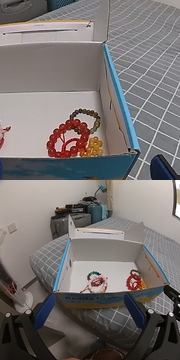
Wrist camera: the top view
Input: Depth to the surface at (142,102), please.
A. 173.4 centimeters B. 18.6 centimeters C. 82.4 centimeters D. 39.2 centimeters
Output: D
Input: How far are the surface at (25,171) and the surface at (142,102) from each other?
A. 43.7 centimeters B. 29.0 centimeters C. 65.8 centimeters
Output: B
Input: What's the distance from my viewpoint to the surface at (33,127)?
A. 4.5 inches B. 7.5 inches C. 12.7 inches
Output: C
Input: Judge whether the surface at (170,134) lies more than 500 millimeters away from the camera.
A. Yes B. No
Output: B
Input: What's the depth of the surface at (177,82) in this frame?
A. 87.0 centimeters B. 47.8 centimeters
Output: B
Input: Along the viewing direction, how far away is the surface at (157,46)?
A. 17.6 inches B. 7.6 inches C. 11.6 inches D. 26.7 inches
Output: D
